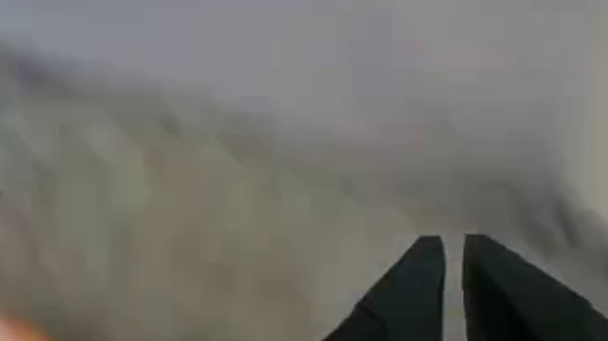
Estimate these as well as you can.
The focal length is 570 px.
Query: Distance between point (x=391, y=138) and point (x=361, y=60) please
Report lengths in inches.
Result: 1.0
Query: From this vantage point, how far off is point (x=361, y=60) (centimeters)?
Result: 15.9
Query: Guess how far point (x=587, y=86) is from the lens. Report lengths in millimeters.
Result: 142
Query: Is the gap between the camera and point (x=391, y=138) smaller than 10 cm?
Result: No.
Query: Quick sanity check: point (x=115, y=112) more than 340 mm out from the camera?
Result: No.
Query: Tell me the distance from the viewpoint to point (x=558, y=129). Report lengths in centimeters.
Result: 14.1
